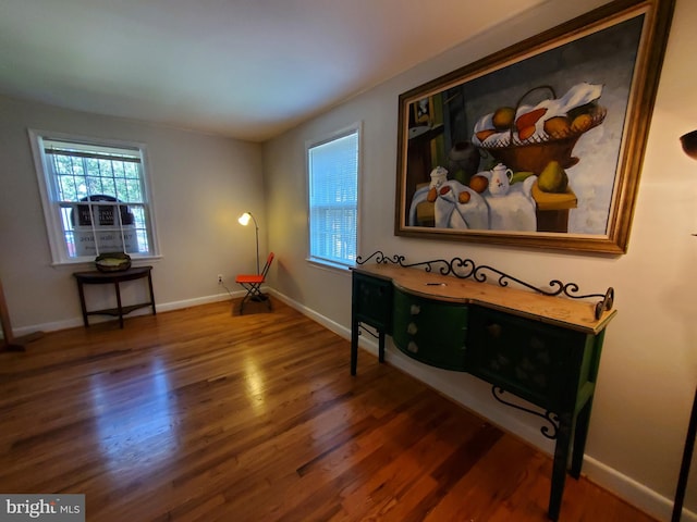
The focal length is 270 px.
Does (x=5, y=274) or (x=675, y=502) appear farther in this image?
(x=5, y=274)

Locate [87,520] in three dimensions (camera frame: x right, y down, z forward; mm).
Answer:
(-1145, 1140, 1188)

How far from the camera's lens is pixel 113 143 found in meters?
3.18

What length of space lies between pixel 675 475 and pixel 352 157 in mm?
2856

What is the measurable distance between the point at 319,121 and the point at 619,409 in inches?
129

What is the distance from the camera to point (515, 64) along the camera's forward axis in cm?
150

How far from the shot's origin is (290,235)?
387 cm

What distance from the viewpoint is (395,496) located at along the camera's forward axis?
1312 mm

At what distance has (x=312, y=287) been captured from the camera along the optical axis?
3.47 m

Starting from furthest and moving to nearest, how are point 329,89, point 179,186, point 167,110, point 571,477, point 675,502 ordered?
point 179,186 → point 167,110 → point 329,89 → point 571,477 → point 675,502

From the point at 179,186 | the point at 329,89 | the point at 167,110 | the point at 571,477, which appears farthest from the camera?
the point at 179,186

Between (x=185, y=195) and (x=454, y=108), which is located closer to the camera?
(x=454, y=108)

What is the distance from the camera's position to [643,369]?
1.25 m

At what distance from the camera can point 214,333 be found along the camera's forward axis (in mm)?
3070

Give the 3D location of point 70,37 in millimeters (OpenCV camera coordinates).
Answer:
(-1739, -1399, 1692)

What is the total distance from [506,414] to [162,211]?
424 cm

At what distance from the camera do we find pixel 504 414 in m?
1.72

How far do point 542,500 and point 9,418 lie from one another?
3.18m

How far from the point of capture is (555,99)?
137 cm

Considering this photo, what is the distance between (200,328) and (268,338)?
893 millimetres

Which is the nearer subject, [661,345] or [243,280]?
[661,345]

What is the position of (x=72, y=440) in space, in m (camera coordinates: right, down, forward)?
(-1.63, 1.06, 1.60)

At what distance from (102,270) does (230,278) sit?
59.1 inches
